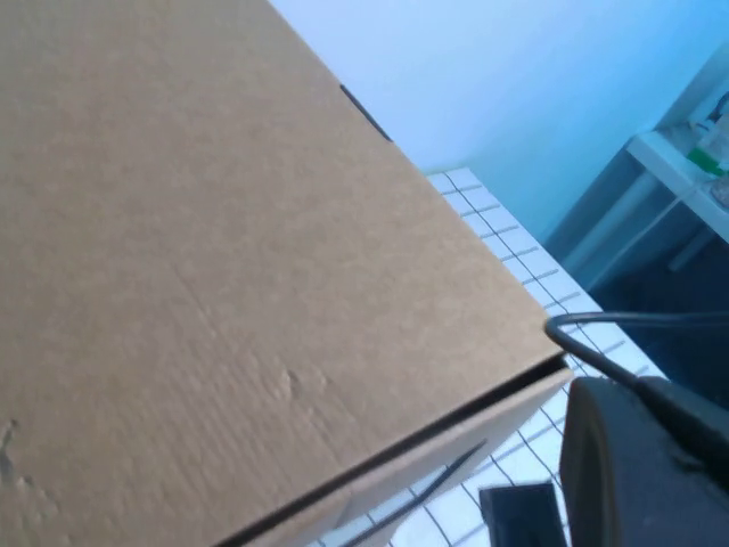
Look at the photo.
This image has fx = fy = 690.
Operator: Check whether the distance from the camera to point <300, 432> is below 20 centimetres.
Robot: no
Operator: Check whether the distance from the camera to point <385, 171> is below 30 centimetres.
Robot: no
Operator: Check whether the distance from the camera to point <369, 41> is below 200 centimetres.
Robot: yes
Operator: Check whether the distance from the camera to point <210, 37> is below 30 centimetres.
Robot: no
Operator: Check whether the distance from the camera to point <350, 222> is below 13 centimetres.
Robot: no
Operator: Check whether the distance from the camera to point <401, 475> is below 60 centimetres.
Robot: yes
